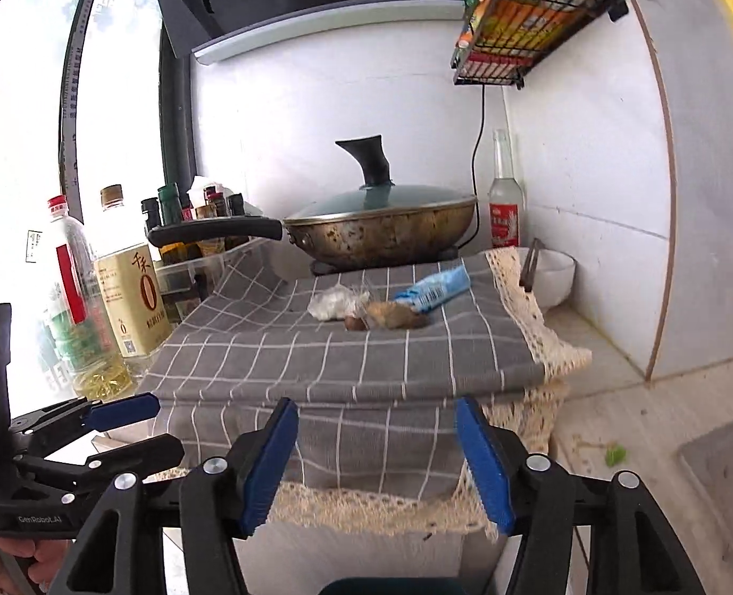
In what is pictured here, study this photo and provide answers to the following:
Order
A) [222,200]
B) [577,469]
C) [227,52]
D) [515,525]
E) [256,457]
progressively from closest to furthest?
[515,525] < [256,457] < [577,469] < [222,200] < [227,52]

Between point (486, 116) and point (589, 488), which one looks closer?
point (589, 488)

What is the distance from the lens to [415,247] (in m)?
0.414

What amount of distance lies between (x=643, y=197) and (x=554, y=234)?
24.3cm

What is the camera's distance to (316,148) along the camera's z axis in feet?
2.132

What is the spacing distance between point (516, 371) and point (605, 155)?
283 millimetres

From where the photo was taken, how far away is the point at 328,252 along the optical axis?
43.1cm

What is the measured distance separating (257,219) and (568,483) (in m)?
0.419

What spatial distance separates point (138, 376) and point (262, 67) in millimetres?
687

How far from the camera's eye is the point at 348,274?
0.434m

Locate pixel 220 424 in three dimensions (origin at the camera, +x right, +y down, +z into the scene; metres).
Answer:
(-0.117, 0.099, 0.227)

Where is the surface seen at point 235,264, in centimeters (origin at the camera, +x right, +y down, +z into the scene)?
(-17.9, -4.6, 42.1)

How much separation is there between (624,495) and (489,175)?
0.665 m

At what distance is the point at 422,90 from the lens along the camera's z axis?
0.579 metres

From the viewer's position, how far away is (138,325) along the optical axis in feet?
1.105

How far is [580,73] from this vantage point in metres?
0.261

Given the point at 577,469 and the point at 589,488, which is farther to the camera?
the point at 577,469

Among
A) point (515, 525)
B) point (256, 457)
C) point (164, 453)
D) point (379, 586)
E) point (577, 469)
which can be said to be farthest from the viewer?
point (379, 586)

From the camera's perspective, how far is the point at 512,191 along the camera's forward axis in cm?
55.5

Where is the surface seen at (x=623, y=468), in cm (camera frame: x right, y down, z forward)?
(18.0, 11.7, 15.1)

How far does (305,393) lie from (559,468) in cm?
17.7

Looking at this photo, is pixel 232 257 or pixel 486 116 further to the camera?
pixel 486 116

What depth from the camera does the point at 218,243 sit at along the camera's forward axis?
44.4 centimetres
